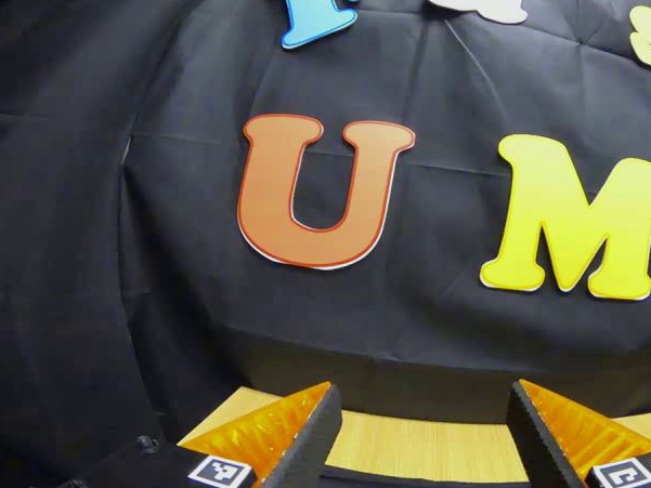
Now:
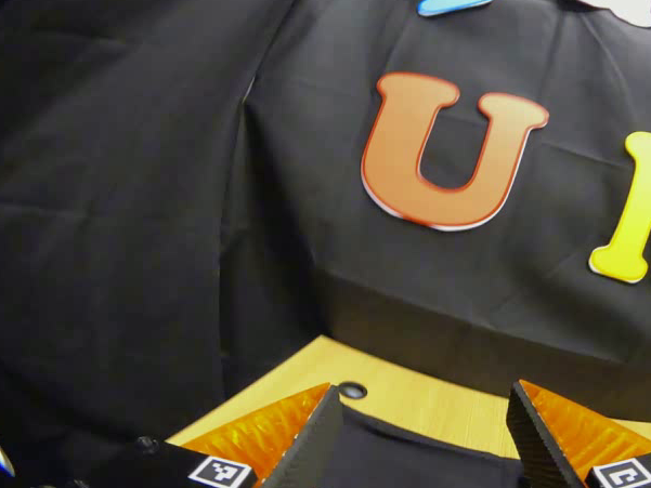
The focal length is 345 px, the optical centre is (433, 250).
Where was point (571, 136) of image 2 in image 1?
[441, 152]
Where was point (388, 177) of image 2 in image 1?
[264, 225]
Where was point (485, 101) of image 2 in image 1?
[349, 131]
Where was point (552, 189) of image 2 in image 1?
[430, 210]
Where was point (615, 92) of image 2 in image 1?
[483, 98]
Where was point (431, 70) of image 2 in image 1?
[294, 107]
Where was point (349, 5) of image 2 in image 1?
[214, 49]
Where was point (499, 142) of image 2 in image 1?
[368, 171]
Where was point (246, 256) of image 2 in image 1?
[154, 318]
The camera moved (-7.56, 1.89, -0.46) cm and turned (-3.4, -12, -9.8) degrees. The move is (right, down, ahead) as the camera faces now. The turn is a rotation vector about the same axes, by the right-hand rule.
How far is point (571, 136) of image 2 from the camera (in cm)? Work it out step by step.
Same point in image 1: (441, 152)
Lens distortion: too large to triangulate
Depth by eye ~ 50.9 cm
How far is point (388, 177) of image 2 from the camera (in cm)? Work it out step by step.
Same point in image 1: (264, 225)
Lens distortion: too large to triangulate
Depth by eye ~ 57.4 cm
